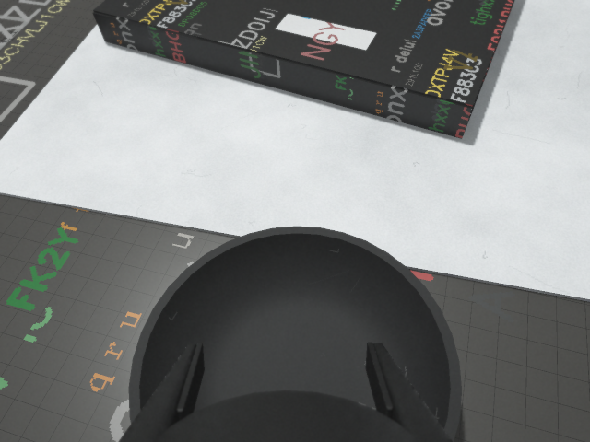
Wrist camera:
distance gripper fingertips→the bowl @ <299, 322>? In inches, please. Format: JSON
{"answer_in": 1.2}

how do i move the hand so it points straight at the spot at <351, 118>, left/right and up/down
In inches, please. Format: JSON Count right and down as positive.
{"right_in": 1.2, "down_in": -2.0}

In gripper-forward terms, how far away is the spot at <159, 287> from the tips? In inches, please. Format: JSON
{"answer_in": 1.9}

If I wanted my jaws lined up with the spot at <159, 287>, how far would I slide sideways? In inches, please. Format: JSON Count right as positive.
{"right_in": -1.8}

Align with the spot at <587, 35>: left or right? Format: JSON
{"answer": "right"}

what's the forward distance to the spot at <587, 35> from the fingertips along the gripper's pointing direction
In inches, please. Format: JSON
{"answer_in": 6.0}

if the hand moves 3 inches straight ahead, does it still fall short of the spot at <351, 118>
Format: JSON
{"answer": true}

